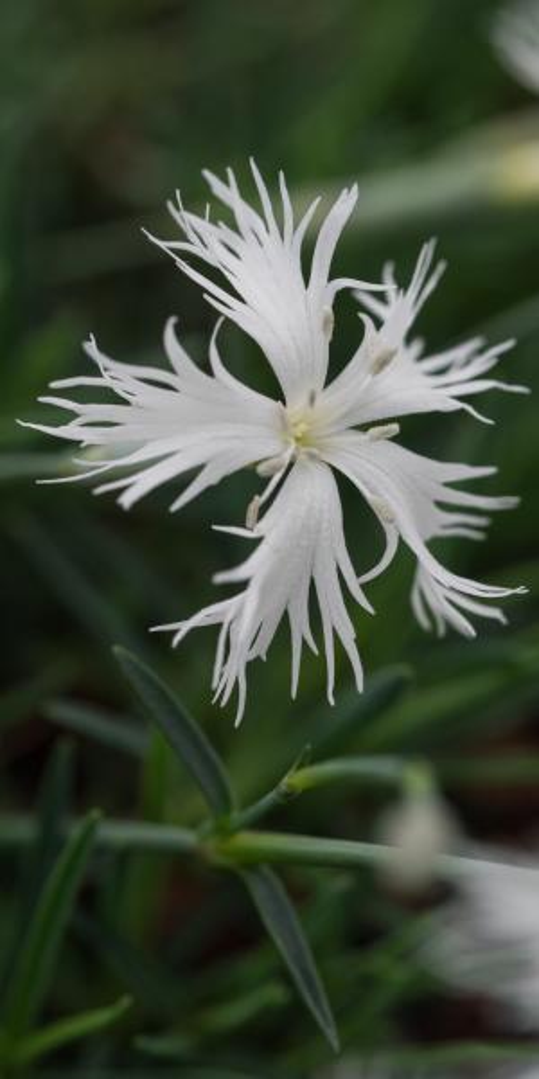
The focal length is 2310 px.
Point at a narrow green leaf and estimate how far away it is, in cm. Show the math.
Position in the image: (291, 945)
Endpoints: (256, 869), (338, 1047)
Span in the image = √((338 − 256)² + (1047 − 869)²) = 196 px
Real span ≈ 1.2 cm
Depth = focal length × real span ÷ span in the image = 2310 × 1.2 ÷ 196 = 14.1 cm
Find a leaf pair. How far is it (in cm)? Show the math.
Position in the image: (223, 810)
Endpoints: (119, 648), (335, 1047)
Span in the image = √((335 − 119)² + (1047 − 648)²) = 454 px
Real span ≈ 2.7 cm
Depth = focal length × real span ÷ span in the image = 2310 × 2.7 ÷ 454 = 13.7 cm
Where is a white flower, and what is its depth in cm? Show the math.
Position in the image: (293, 430)
Endpoints: (207, 177), (358, 684)
Span in the image = √((358 − 207)² + (684 − 177)²) = 529 px
Real span ≈ 3.0 cm
Depth = focal length × real span ÷ span in the image = 2310 × 3.0 ÷ 529 = 13.1 cm
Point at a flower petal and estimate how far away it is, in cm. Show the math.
Position in the image: (286, 583)
Endpoints: (238, 718), (333, 477)
Span in the image = √((333 − 238)² + (718 − 477)²) = 259 px
Real span ≈ 1.4 cm
Depth = focal length × real span ÷ span in the image = 2310 × 1.4 ÷ 259 = 12.5 cm
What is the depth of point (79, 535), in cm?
18.7
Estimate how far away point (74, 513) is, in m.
0.19
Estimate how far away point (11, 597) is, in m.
0.20
